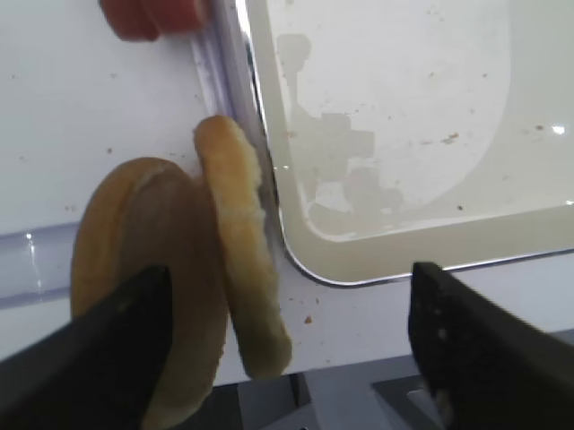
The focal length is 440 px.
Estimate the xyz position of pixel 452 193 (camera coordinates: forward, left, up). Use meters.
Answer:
(0.201, -0.075, 0.001)

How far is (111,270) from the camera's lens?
11.2cm

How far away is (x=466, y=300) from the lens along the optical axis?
94mm

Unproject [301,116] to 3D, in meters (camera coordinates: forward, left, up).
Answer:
(0.187, -0.006, 0.034)

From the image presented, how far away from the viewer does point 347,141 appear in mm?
192

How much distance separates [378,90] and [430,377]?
0.119 metres

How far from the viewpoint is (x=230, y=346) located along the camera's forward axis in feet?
0.730

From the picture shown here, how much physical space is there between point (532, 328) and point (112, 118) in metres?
0.167

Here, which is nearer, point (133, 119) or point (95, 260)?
point (95, 260)

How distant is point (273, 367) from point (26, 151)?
14.1cm

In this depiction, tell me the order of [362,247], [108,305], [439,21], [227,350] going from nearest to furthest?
[108,305]
[439,21]
[362,247]
[227,350]

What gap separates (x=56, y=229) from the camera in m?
0.198

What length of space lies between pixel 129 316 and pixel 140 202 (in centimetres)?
4.2

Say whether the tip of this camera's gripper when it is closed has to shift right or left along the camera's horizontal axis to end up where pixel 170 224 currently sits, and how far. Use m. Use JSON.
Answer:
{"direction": "left", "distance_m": 0.038}

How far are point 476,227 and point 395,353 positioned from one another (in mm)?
78

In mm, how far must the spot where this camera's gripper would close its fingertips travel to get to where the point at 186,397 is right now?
50

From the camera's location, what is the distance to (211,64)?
0.181 m

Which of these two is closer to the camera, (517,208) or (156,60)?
(156,60)

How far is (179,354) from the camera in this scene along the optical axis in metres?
0.135

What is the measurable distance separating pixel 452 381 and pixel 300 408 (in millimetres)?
378

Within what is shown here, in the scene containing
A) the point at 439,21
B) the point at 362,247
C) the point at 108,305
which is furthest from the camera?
the point at 362,247

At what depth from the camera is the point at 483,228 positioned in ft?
0.662

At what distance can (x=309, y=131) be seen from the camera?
0.621 ft

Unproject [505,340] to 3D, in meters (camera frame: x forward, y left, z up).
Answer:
(0.077, -0.038, -0.026)

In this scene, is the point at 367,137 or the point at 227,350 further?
the point at 227,350

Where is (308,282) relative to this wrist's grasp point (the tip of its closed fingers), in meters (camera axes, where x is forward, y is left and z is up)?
(0.092, -0.009, -0.015)

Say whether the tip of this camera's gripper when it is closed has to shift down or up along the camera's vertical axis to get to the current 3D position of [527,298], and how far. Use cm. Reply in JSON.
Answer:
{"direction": "down", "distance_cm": 2.4}
